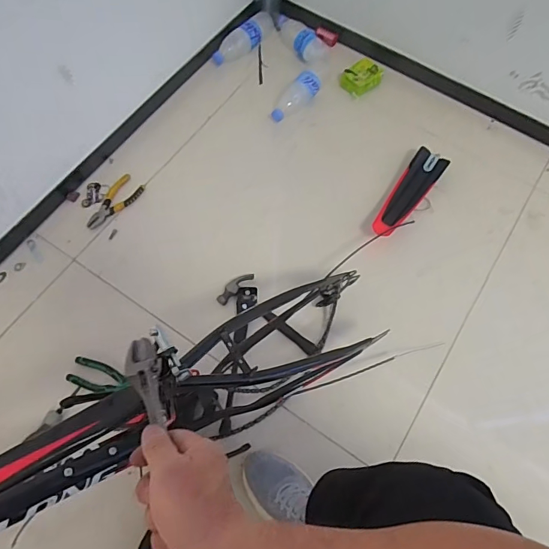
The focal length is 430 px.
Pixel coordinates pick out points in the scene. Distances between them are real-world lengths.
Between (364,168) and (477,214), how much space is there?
289 millimetres

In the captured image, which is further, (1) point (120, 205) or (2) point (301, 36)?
(2) point (301, 36)

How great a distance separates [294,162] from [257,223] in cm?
18.8

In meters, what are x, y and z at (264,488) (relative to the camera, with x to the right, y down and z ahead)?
(-0.018, 0.370, 0.744)

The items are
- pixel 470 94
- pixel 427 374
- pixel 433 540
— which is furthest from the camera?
pixel 470 94

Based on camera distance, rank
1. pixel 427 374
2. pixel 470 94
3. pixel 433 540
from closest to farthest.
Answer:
pixel 433 540
pixel 427 374
pixel 470 94

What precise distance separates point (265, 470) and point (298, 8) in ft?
3.82

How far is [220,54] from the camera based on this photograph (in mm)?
1145

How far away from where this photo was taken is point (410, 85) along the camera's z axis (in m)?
1.12

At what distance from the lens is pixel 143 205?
1018mm

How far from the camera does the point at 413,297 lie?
0.97 m

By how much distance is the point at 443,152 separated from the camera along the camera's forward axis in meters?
1.05

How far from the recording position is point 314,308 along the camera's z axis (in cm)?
92.8

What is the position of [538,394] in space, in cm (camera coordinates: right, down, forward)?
(58.9, 26.7, 96.3)

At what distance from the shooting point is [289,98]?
111.1 centimetres

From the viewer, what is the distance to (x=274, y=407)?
33.60 inches

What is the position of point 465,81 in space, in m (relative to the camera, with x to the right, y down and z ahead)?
(0.482, -0.488, 1.089)

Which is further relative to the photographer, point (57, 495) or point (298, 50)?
point (298, 50)

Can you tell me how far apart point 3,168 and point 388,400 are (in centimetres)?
86.8

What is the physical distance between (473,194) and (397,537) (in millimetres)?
911

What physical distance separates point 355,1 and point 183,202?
2.277ft

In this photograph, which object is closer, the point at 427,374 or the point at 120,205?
the point at 427,374

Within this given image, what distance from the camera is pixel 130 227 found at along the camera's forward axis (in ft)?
3.28
